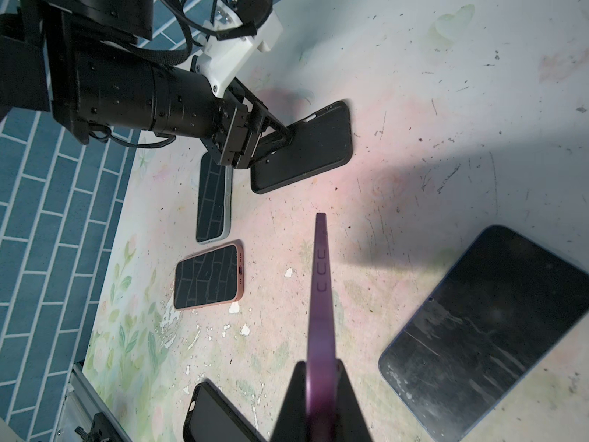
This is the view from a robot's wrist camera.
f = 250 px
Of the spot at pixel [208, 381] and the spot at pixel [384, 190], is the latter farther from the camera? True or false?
false
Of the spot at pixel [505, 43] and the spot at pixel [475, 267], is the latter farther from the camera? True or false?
false
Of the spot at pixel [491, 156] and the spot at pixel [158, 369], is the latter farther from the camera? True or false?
true
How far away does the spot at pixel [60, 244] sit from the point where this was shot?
0.626m
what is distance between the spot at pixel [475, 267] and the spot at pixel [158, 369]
0.476m
